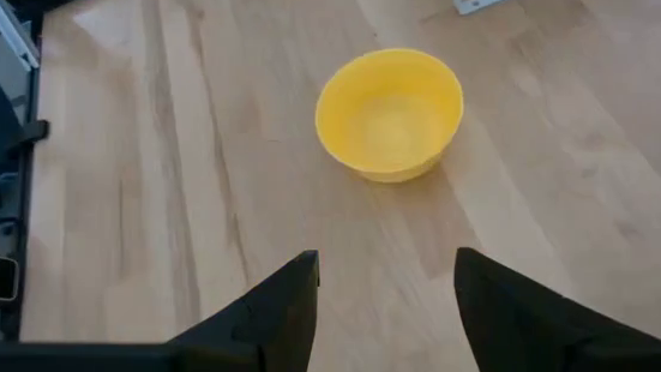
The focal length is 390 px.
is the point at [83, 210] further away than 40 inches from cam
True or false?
false
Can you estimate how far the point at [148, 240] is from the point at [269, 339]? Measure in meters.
about 0.360 meters
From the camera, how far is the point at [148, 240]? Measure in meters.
about 0.379 meters
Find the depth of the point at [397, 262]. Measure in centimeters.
about 30.5 centimeters
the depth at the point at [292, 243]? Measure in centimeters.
about 33.7 centimeters
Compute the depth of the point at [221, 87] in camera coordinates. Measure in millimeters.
about 439 millimeters
